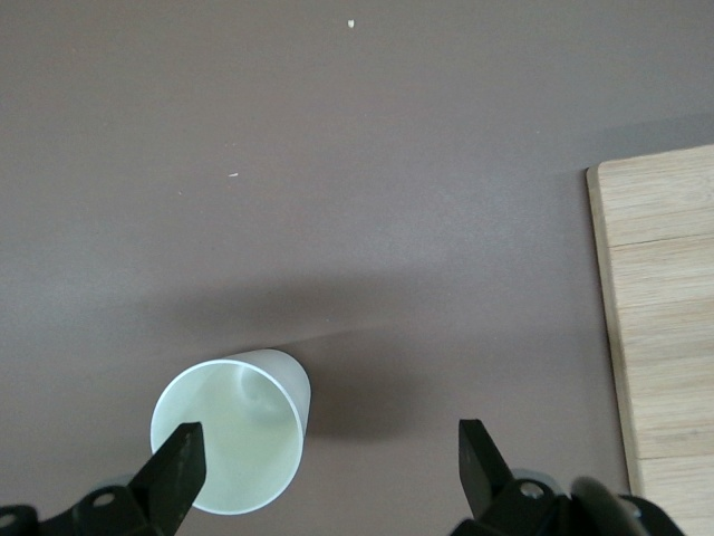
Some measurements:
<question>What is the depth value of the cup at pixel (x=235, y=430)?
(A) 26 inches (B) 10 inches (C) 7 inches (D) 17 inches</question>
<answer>B</answer>
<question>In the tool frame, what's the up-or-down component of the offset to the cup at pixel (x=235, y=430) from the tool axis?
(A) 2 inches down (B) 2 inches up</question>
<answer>A</answer>
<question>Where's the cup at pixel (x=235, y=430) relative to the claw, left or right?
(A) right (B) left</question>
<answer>B</answer>
